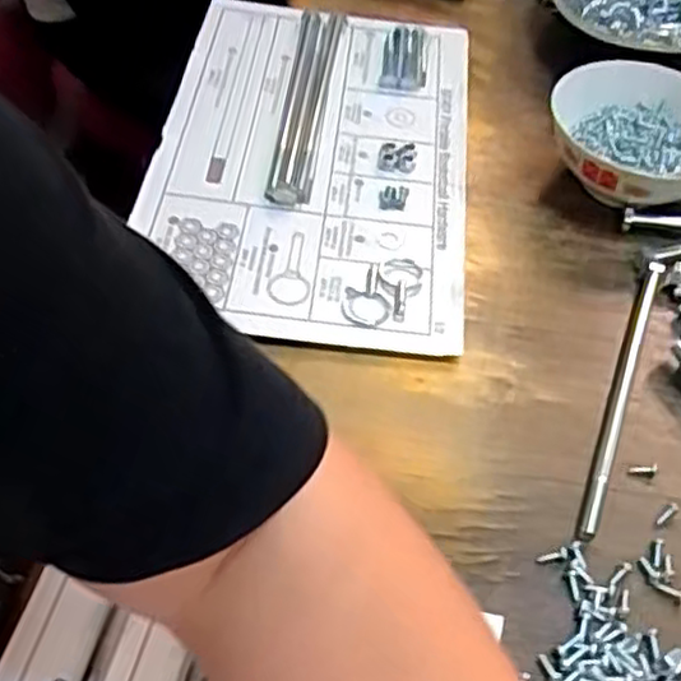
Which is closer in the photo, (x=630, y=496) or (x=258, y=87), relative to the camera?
(x=630, y=496)

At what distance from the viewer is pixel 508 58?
2.461 ft

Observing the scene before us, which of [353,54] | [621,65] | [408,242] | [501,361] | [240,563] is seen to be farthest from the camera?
[353,54]

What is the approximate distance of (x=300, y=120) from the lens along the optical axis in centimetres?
67.0

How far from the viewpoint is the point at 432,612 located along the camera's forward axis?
0.891 feet

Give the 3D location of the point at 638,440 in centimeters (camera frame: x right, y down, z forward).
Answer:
(17.4, 5.8, 48.7)

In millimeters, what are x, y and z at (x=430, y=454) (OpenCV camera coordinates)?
(51, 64, 470)

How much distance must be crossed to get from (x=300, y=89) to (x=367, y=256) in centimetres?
19.3

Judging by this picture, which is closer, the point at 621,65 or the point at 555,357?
the point at 555,357

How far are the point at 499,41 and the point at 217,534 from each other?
61.9 cm

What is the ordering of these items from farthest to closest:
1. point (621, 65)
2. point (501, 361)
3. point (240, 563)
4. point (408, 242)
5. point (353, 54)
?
point (353, 54) → point (621, 65) → point (408, 242) → point (501, 361) → point (240, 563)

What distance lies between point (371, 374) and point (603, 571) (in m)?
0.174

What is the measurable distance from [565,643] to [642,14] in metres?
0.597

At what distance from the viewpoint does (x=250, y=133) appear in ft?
2.125

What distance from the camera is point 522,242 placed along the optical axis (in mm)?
602

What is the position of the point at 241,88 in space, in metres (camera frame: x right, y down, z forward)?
(-0.078, -0.199, 0.686)

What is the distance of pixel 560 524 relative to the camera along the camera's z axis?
1.476 feet

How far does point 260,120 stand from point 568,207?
242 mm

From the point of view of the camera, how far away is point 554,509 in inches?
17.95

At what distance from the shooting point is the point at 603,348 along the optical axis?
54.1cm

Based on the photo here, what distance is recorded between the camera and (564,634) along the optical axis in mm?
405

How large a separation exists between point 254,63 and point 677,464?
1.519 ft
